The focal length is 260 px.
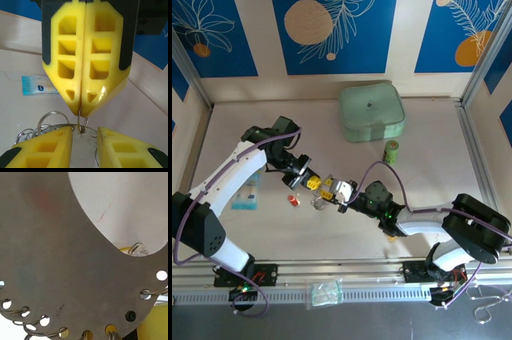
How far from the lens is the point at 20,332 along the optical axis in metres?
0.52

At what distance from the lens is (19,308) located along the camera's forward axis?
0.429 ft

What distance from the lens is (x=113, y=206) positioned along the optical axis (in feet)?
1.05

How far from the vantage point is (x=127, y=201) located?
1.055ft

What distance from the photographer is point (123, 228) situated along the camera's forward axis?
14.30 inches

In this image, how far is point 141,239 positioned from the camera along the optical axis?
40.3 centimetres

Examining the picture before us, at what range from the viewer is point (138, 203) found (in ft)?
1.09

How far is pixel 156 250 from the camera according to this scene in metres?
0.45

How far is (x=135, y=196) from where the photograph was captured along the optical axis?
318 millimetres
